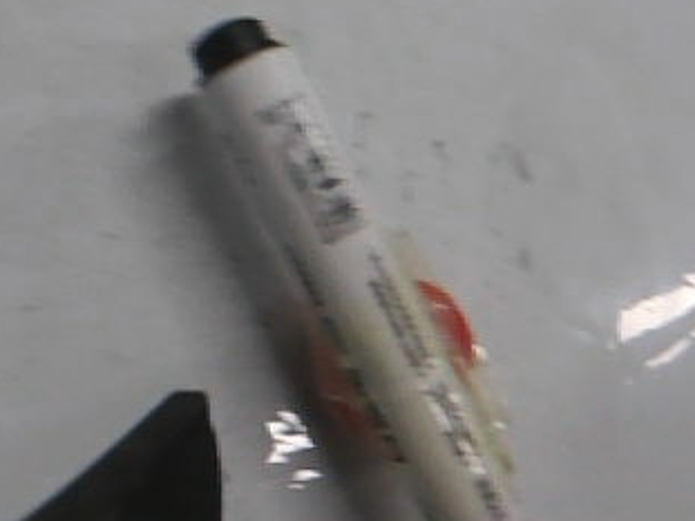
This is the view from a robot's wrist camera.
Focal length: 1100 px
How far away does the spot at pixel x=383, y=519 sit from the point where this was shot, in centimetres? roughly 21.0 cm
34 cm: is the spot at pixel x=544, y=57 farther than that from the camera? nope
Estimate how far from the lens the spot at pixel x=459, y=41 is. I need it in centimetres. roughly 22.2 cm
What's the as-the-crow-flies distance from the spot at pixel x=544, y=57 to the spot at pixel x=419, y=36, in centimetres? roughly 2.9 cm
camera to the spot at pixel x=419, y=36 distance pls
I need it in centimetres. roughly 21.9 cm
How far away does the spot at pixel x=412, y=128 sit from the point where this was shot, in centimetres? roughly 21.7 cm
